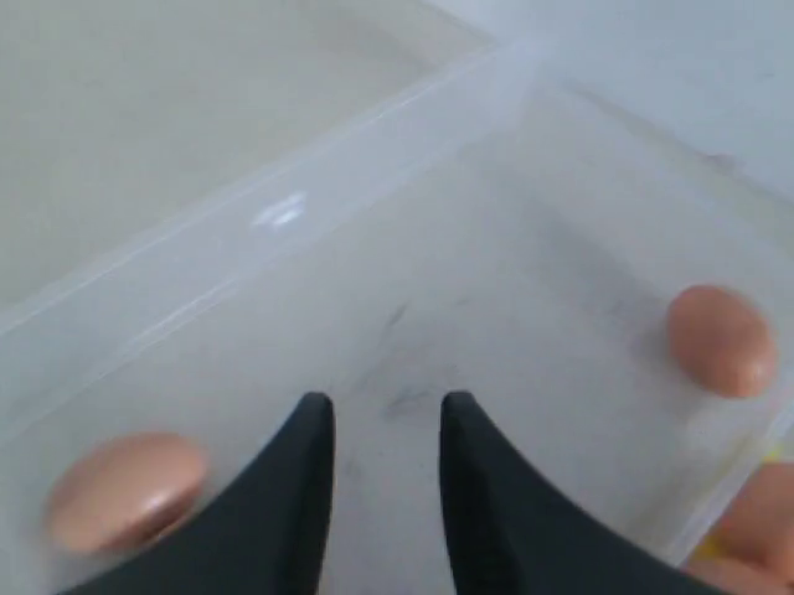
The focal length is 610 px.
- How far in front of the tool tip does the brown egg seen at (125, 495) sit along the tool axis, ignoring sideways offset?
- 3.6 inches.
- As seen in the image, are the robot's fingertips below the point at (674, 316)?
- Yes.
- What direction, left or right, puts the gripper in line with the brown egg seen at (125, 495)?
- Left.
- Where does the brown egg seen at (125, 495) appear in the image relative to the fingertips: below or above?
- Below.
